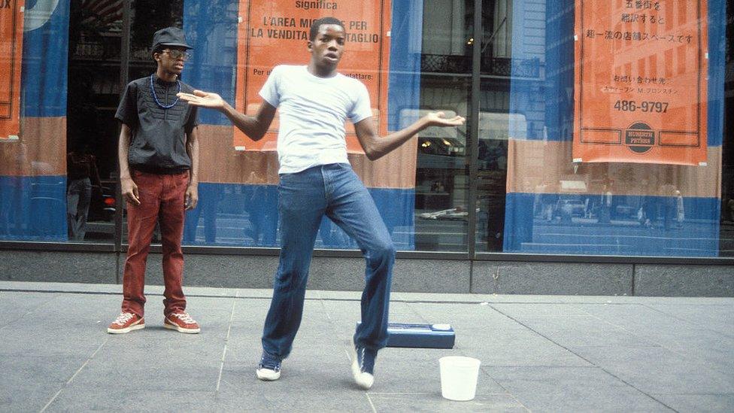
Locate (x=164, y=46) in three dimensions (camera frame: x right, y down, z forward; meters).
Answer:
(-1.40, -1.11, 5.56)

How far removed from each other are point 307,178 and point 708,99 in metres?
5.72

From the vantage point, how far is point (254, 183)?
8086mm

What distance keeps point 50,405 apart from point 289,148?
5.80 ft

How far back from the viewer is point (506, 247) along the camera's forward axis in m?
8.27

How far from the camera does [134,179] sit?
18.6 feet

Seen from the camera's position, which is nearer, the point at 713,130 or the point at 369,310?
the point at 369,310

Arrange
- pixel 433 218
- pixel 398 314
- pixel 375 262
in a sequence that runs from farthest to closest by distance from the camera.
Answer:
pixel 433 218 → pixel 398 314 → pixel 375 262

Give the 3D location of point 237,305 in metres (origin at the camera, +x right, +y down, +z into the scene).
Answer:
(-1.13, 0.86, 6.99)

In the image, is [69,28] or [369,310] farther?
[69,28]

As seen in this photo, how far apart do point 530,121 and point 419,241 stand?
170 cm

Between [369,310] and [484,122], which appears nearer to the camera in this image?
[369,310]

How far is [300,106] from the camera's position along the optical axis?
4418 millimetres

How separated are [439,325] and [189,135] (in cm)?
227

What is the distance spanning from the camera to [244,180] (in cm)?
807

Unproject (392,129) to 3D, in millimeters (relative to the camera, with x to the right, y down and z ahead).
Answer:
(257, -784, 8211)

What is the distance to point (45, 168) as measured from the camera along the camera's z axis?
26.2ft

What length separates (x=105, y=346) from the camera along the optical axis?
514 centimetres

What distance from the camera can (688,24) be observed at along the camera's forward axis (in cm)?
841

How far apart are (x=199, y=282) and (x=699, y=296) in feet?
16.7

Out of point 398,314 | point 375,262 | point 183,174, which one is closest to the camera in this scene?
point 375,262

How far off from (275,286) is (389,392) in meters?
0.86

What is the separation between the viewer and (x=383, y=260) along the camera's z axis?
4.18 metres
